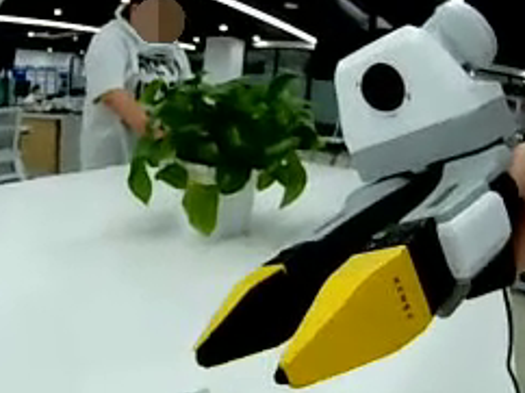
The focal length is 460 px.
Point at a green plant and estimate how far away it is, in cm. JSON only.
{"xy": [241, 127], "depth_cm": 71.7}
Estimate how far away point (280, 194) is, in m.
1.228
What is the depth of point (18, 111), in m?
3.007
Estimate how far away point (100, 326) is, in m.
0.476
